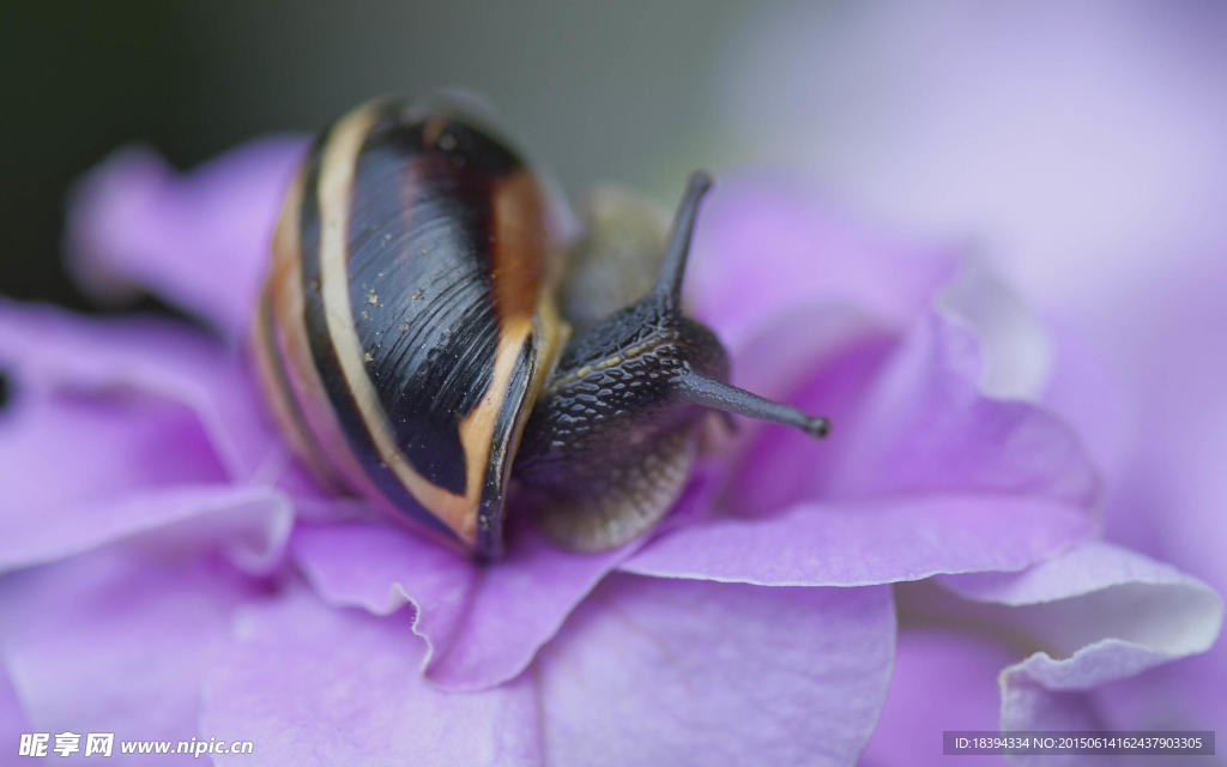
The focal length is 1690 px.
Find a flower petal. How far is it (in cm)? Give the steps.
Pixel: (866, 542)
Opposite edges: (620, 567), (1094, 526)
Apparent size = √((1094 − 620)² + (567 − 526)²) = 476 px
Physical size ≈ 2.0 cm
Depth = focal length × physical size ÷ apparent size = 1690 × 2.0 ÷ 476 = 7.1 cm
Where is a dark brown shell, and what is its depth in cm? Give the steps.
Pixel: (411, 314)
Opposite edges: (400, 104), (422, 524)
Apparent size = √((422 − 400)² + (524 − 104)²) = 421 px
Physical size ≈ 1.8 cm
Depth = focal length × physical size ÷ apparent size = 1690 × 1.8 ÷ 421 = 7.2 cm
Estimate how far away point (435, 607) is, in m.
0.070
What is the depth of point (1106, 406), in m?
0.083
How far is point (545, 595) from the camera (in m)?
0.071
